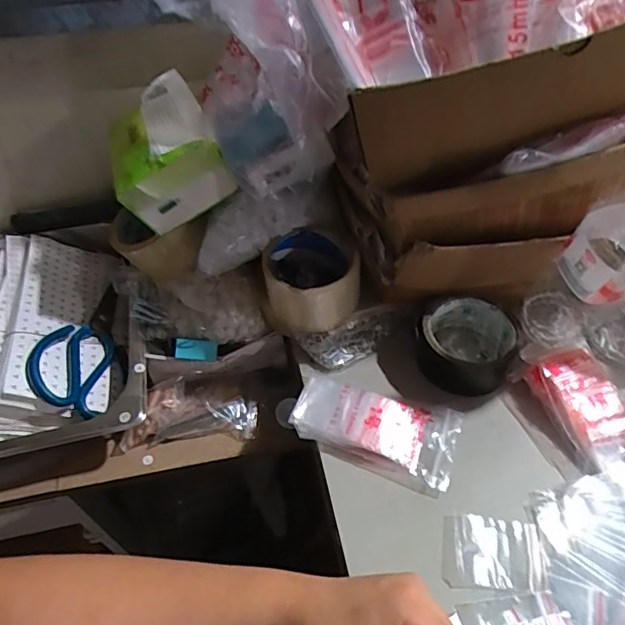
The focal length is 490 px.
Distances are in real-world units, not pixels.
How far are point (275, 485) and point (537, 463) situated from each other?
1.593ft

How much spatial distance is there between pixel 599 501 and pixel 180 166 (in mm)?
443

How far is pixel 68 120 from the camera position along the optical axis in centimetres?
58.8

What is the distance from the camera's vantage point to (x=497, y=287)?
495mm

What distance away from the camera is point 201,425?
1.711 feet

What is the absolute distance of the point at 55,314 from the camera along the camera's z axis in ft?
1.830

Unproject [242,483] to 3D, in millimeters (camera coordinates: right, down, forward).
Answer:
(-115, 278, 801)

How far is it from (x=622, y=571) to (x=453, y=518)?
0.390ft

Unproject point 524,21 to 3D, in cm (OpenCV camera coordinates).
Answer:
(15.0, -20.7, 34.9)

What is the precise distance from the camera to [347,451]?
0.423 metres

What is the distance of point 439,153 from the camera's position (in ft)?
1.284

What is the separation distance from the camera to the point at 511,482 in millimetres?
406

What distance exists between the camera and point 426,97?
1.141 ft

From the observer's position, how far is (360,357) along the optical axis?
1.624ft

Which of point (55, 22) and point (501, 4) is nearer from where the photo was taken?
point (501, 4)

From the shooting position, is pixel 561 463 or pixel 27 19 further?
pixel 27 19

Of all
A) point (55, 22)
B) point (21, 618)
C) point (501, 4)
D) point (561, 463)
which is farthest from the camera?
point (55, 22)

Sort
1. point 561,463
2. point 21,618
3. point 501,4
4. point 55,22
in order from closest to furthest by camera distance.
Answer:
point 21,618
point 501,4
point 561,463
point 55,22

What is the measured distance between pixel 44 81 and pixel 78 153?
4.12 inches

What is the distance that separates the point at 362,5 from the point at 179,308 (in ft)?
1.099

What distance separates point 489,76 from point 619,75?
0.094 m

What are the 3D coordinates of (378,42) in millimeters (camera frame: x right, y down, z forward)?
(53, -217, 396)

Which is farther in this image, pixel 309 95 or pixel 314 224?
pixel 314 224
